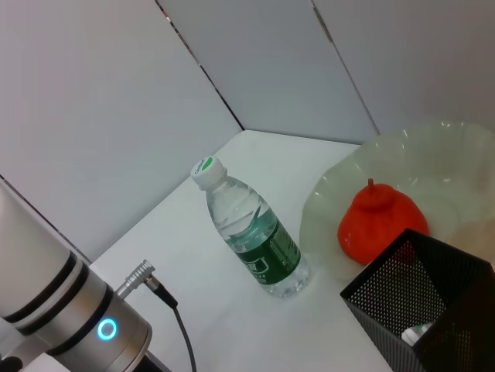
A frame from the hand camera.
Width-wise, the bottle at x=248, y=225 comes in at 5.8 cm.
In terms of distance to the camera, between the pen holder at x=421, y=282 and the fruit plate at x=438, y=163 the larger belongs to the fruit plate.
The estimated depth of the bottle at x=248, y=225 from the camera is 47.1 cm.
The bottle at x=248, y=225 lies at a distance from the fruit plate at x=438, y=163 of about 22.3 cm.
